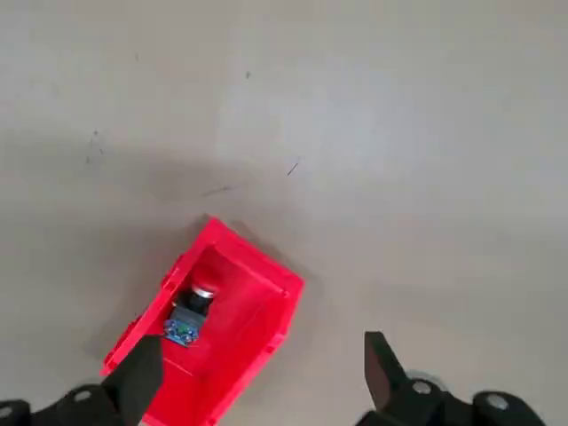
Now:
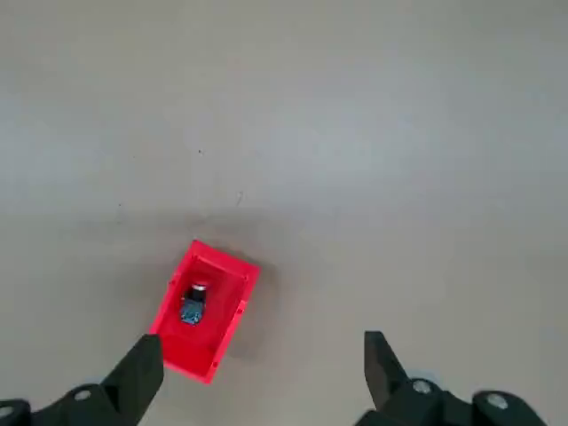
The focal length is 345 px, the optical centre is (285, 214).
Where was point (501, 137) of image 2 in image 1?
out of view
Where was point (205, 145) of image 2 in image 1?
[258, 73]
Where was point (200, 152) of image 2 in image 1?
[248, 81]
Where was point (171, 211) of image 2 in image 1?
[182, 165]
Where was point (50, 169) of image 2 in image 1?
out of view
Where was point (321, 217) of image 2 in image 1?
[403, 223]
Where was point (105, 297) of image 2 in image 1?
[48, 276]
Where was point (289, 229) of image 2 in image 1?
[354, 230]
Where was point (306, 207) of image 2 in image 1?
[386, 203]
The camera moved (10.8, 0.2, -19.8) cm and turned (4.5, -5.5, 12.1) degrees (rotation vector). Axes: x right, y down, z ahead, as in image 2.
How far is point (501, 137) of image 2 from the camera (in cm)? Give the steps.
Match in image 1: out of view, so can't triangulate
Depth ~ 54.8 cm
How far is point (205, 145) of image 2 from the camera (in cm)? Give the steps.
Match in image 1: (258, 73)
Lens distortion: small
With the camera's turn undone = (258, 73) rotated by (-4.5, 5.5, -12.1) degrees = (266, 109)
Parallax in x = 266 - 205 = 61 px
Pixels from centre = 266 - 285 = -19 px
Depth = (focal length * move right - pixels from centre * move ahead) / parallax = (345 * 10.8 - (-19) * (-19.8)) / 61 = (3726 - 376.2) / 61 = 3349.8 / 61 = 54.9 cm
